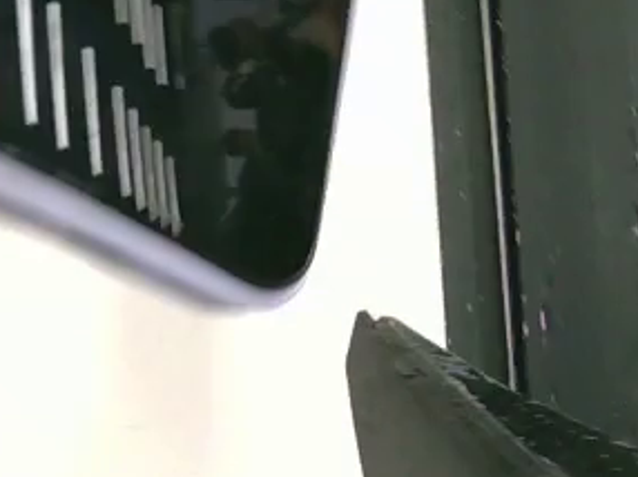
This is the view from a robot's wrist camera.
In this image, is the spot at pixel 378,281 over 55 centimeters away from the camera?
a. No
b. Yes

a

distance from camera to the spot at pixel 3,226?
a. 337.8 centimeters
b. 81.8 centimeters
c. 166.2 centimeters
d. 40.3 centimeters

d

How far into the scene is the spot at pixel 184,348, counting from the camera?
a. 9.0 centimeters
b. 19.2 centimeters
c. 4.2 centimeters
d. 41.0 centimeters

d

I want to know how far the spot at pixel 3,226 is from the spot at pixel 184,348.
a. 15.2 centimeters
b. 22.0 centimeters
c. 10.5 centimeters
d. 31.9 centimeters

c

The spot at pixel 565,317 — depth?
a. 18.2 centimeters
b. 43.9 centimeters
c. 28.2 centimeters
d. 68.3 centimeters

b

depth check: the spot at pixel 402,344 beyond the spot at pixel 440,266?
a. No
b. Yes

a

